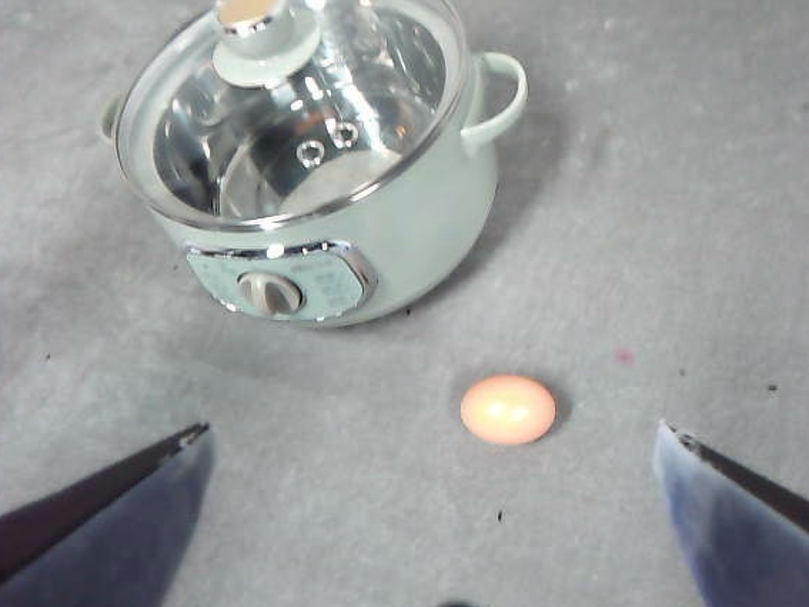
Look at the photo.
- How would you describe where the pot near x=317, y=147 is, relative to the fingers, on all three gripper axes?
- Left by 10.3cm, then up by 1.3cm, then forward by 41.4cm
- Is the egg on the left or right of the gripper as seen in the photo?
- Right
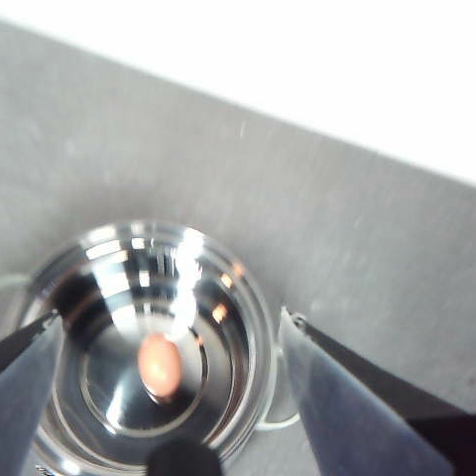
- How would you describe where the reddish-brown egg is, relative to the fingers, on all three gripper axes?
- Left by 1.8cm, then down by 20.2cm, then forward by 25.8cm
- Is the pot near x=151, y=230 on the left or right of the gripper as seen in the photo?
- Left
